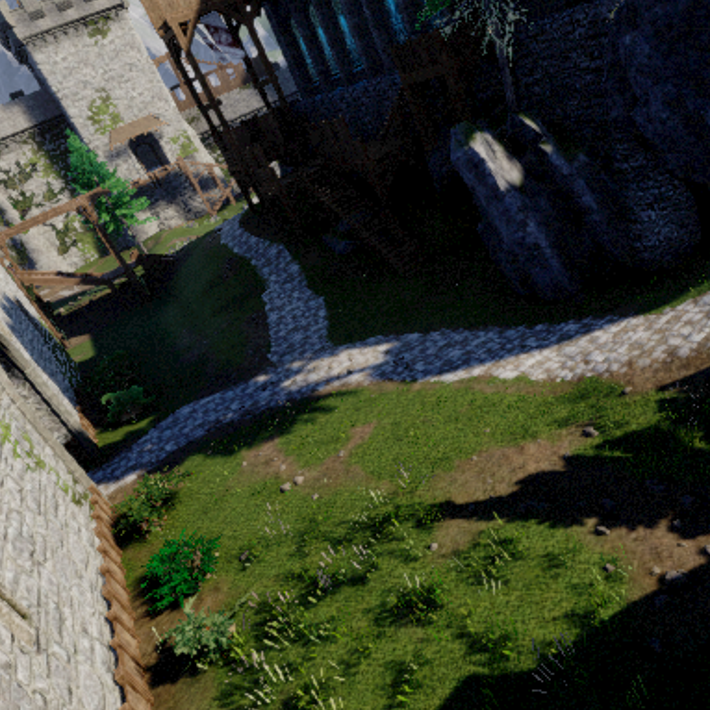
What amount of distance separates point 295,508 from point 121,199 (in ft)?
130

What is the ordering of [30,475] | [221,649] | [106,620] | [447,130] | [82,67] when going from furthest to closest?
[82,67] → [447,130] → [30,475] → [106,620] → [221,649]

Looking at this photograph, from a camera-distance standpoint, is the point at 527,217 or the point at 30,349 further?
the point at 30,349

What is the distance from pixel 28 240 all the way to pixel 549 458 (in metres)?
64.0

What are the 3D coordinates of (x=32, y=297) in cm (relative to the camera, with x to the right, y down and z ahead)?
(-2064, -364, 4115)

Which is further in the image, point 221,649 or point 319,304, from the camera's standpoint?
point 319,304

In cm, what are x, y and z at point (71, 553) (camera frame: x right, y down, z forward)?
(-673, 481, 1502)

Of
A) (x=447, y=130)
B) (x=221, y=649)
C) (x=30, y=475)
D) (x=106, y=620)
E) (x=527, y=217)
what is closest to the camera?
(x=221, y=649)

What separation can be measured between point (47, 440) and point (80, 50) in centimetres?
5425

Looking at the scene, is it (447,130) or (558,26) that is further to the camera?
(447,130)

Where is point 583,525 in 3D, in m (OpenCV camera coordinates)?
(4.69, 3.50, 11.62)

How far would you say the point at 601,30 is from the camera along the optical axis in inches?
699

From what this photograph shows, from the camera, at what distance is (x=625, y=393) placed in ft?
46.7

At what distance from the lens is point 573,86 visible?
1975cm

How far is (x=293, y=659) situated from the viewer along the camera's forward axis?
1193 centimetres

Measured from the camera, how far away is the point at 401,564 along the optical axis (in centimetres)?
1280

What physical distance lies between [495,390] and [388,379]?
443cm

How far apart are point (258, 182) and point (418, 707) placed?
2984 cm

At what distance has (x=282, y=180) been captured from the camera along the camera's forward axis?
1344 inches

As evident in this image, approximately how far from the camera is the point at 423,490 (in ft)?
48.6

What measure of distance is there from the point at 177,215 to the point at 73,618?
5971 centimetres

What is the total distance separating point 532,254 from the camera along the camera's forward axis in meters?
19.7

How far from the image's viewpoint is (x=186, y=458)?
21.6 meters
